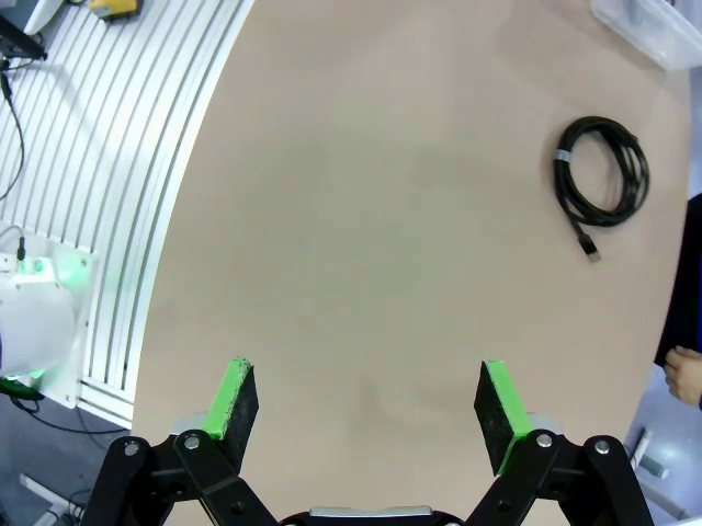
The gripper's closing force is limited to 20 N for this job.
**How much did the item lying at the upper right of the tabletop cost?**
The photo doesn't show its price, so I can't tell.

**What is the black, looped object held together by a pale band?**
It is a coiled cable.

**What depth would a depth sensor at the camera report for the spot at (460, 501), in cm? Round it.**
Around 39 centimetres

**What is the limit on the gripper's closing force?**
The closing force is limited to 20 N.

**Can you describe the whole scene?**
A robot gripper with two black fingers edged in bright green reaches over a mostly empty tan tabletop with a coiled cable on its right side. A white slatted surface and a white device with a green glow are on the left. A clear plastic container is in the top right corner, and a person's hand shows at the right edge.

